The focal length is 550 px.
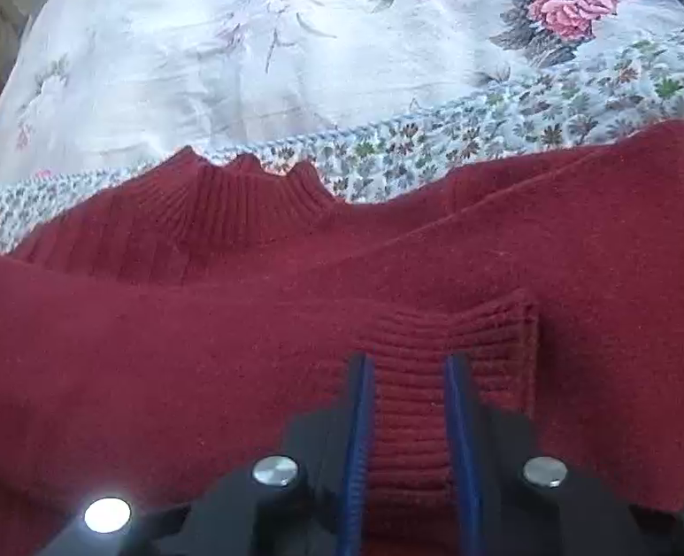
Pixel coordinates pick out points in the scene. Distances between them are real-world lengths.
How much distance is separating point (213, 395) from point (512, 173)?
0.561 feet

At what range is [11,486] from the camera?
228 millimetres

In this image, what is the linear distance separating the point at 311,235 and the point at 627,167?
0.624 feet

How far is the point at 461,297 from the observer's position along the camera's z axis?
0.200 metres

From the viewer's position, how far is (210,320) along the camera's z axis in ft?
0.851

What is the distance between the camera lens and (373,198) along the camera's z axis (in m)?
0.345

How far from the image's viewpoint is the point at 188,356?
240 millimetres

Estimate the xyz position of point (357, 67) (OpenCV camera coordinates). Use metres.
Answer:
(0.013, -0.223, 0.547)

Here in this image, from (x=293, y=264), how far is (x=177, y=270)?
8.3 cm

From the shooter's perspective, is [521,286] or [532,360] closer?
[532,360]

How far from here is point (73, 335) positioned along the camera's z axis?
0.282 meters

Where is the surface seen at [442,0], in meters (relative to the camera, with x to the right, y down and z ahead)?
(0.108, -0.311, 0.544)

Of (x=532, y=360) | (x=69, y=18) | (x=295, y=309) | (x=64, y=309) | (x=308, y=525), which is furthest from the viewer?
(x=69, y=18)

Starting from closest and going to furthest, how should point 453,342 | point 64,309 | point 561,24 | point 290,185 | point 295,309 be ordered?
point 453,342 → point 295,309 → point 64,309 → point 290,185 → point 561,24

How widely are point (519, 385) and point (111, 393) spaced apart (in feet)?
0.589

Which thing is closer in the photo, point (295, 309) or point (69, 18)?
point (295, 309)

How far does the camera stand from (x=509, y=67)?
1.498 feet

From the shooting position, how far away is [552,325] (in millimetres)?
162

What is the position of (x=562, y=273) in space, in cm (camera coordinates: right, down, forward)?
(7.4, -0.1, 17.3)

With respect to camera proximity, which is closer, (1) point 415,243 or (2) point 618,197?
(2) point 618,197

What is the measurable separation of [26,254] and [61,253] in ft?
0.137

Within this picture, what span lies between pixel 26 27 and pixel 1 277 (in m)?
2.243

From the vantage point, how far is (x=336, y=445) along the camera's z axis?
94mm
